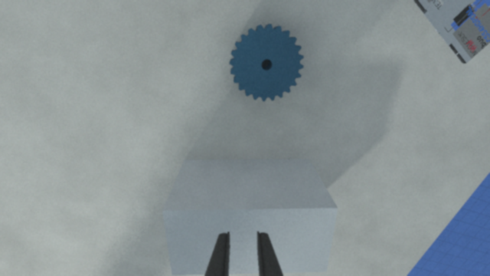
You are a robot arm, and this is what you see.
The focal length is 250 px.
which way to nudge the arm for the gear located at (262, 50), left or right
The gear located at (262, 50) lies to the gripper's right.
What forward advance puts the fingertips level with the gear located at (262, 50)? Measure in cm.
The gear located at (262, 50) lies ahead of the gripper tips, along the gripper axis, by 6.6 cm.
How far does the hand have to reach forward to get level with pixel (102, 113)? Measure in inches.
The approach depth from the fingertips to pixel (102, 113) is about 3.3 in.
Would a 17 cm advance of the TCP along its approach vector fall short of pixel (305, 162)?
no
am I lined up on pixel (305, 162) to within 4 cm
no
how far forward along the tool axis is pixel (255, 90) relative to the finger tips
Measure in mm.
The forward distance from the fingertips along the gripper's axis to pixel (255, 90) is 66 mm.
